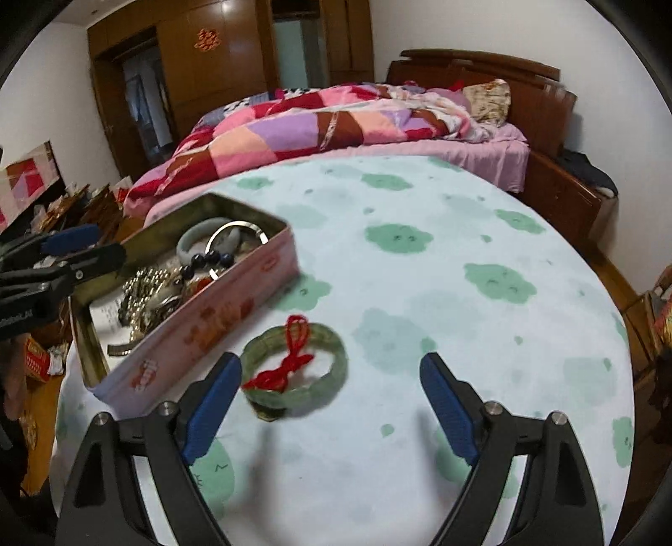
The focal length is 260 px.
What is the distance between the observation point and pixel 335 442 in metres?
0.12

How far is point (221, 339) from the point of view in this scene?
0.18 metres

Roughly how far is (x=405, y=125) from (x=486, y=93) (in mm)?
825

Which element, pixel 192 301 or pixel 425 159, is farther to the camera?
pixel 425 159

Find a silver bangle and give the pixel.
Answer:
[237,235]

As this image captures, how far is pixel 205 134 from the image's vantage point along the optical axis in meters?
1.04

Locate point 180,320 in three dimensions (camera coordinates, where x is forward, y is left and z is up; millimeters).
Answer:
(140, 91, -21)

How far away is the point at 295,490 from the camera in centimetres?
10.6

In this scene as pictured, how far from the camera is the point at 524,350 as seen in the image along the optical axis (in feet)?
0.47

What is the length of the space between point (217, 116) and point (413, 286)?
1.81 m

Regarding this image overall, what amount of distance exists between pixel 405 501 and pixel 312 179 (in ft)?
1.19

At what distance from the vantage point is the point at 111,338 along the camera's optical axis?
6.66 inches

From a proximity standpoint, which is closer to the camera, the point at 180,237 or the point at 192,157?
the point at 180,237

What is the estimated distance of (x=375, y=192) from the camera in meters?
0.30

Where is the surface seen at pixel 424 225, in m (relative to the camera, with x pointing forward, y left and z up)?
(0.249, -0.100, 0.064)

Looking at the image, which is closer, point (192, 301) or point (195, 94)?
point (192, 301)

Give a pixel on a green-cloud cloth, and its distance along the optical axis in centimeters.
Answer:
[420, 294], 19.1 centimeters

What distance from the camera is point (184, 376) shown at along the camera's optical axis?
0.515 feet

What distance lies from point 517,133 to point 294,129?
1.29m
